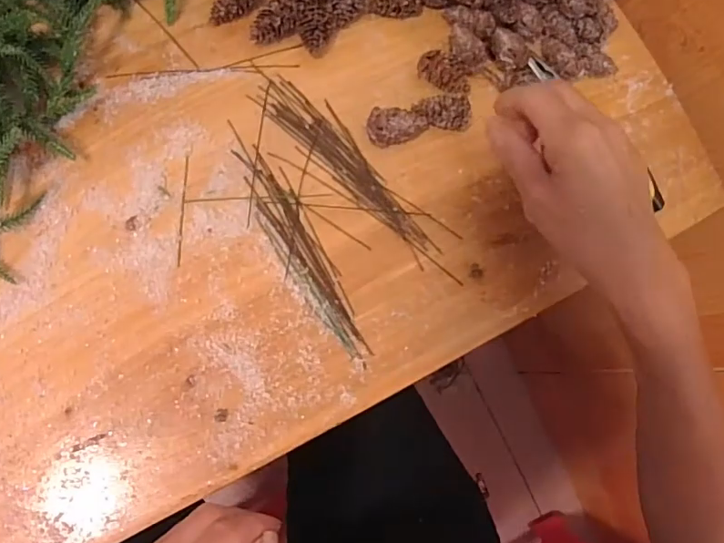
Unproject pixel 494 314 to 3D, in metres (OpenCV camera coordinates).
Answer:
(0.080, 0.024, 0.333)

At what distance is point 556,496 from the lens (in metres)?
1.06

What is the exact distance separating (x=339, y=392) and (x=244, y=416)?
0.180ft

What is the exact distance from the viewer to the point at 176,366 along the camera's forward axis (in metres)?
0.29

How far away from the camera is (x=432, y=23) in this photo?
368 millimetres

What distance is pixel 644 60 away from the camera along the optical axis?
40.0 centimetres

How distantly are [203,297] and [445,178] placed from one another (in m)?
0.16

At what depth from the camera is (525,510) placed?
40.74 inches

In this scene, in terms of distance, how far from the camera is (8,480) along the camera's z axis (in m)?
0.27

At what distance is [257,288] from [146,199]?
0.09 metres

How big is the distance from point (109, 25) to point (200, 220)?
0.532 feet

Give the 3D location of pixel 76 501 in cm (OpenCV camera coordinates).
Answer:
(-16.6, 12.5, 27.1)

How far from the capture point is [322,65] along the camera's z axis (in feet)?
1.13

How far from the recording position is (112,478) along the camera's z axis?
27.7 cm

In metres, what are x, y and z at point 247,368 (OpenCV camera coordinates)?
(-0.063, 0.053, 0.301)

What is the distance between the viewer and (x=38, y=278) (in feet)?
0.95

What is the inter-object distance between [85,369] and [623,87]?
42.3cm

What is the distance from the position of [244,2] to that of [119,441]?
0.915 feet
